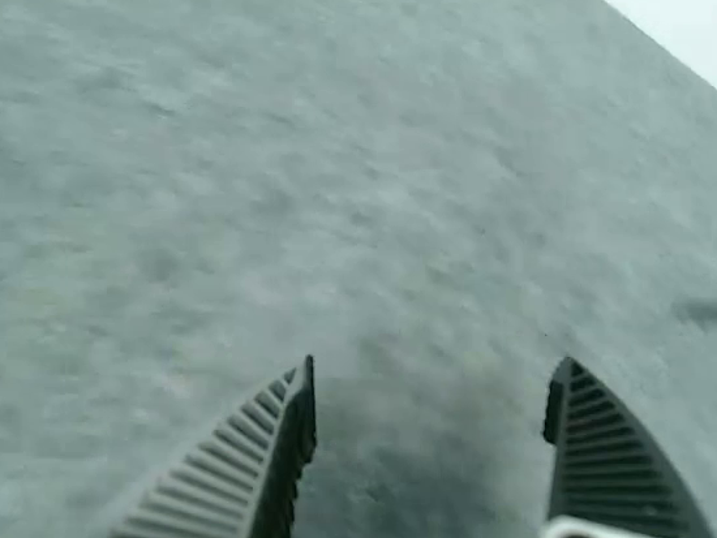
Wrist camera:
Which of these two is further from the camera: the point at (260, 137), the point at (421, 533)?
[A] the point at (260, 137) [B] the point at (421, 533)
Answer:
[A]
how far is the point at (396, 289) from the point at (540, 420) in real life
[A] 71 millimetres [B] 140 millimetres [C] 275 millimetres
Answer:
[A]
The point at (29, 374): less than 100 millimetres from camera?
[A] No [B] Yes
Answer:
[A]
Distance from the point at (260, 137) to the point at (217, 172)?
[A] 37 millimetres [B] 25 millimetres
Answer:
[B]
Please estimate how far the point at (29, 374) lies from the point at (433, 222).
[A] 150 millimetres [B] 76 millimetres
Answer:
[A]
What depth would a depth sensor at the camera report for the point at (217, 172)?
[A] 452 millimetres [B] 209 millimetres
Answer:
[B]
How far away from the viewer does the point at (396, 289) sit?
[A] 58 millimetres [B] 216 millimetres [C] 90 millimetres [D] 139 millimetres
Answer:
[B]
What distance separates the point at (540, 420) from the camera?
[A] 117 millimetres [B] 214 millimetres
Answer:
[B]
